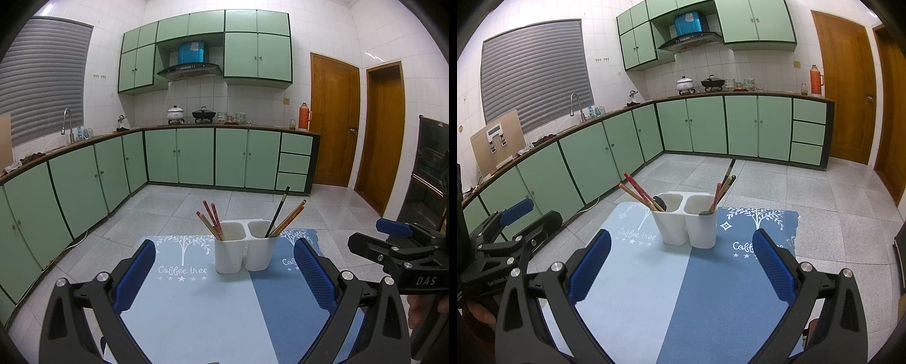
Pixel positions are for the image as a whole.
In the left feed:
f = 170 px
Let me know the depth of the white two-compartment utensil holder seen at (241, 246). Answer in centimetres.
36.3 cm
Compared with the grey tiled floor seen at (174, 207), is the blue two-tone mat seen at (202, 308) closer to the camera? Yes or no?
yes
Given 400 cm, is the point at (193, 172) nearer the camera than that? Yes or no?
yes
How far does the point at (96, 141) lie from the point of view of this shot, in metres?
1.153 m
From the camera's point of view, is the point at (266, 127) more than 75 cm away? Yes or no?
yes
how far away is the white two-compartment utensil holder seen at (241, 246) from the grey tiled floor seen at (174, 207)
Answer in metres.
1.440 m
